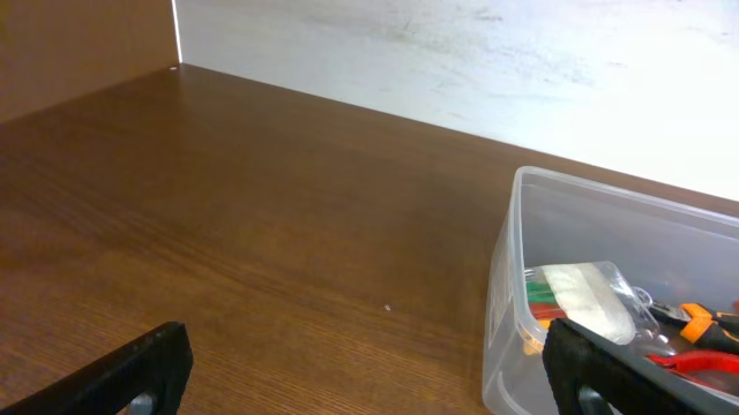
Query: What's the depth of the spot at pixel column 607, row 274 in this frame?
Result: Estimated at 311 millimetres.
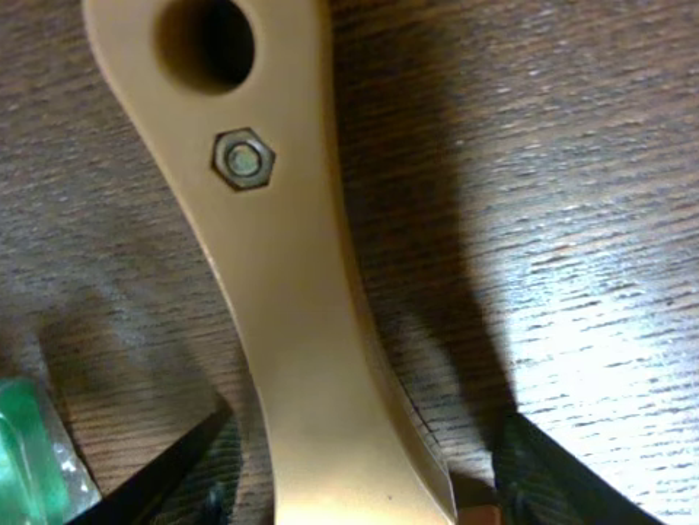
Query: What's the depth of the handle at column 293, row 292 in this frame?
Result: Estimated at 63 millimetres.
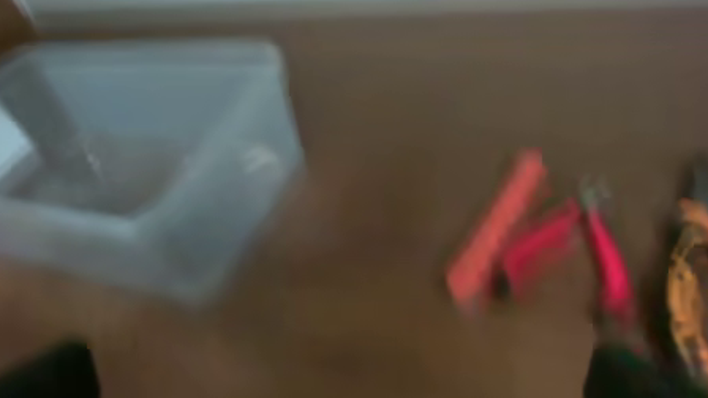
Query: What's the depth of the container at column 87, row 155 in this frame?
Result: Estimated at 532 millimetres.
